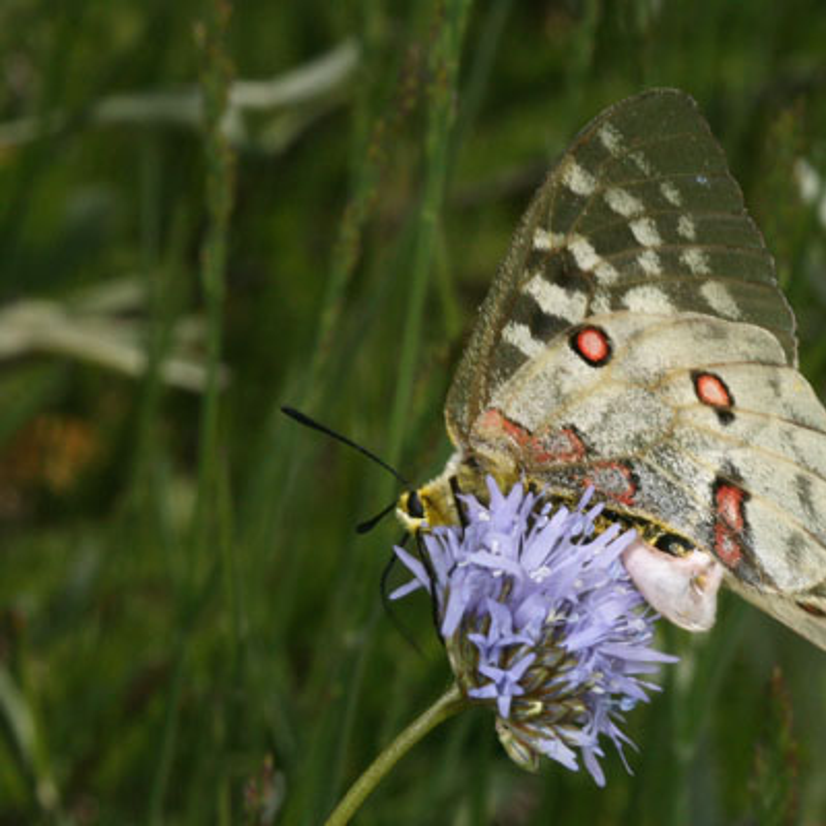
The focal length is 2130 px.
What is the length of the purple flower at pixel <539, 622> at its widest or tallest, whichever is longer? 1.9 centimeters
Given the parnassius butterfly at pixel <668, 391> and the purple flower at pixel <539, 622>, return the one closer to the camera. the purple flower
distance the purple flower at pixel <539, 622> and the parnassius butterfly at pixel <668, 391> 2.9 centimeters
